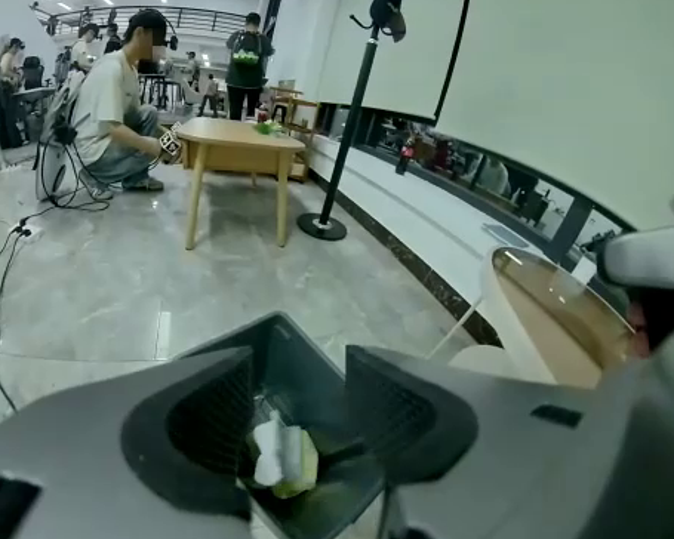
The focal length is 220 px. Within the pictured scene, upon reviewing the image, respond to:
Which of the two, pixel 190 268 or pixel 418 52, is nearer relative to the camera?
pixel 190 268

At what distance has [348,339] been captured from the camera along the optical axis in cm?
71.9

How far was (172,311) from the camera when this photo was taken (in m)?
0.565

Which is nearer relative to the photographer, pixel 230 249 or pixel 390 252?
pixel 230 249

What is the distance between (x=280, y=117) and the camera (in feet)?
6.485

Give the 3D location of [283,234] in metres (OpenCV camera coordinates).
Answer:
(-0.236, -0.153, 0.966)

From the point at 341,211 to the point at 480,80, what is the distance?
1.156 m

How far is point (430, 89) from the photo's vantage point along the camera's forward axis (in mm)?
1041

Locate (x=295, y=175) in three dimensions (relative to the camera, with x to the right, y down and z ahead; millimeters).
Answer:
(-349, -817, 1808)

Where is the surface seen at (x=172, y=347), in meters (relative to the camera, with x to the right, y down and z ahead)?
(-0.424, 0.220, 0.491)

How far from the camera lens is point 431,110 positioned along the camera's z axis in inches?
42.21

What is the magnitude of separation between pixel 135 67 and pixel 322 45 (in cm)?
210.8

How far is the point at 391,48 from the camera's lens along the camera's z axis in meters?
1.160

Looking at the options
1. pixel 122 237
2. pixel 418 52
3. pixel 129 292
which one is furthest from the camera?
pixel 418 52

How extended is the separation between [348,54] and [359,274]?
2094mm

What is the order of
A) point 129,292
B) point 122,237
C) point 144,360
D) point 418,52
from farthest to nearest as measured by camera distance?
point 418,52, point 122,237, point 129,292, point 144,360

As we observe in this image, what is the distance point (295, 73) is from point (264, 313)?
299.7 cm

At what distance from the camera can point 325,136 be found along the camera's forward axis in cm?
215.4

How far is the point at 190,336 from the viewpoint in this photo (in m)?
0.535

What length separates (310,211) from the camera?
1.426 metres

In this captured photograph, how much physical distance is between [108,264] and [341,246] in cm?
104.2

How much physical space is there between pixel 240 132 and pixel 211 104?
6.280 feet

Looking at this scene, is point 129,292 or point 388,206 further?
point 388,206
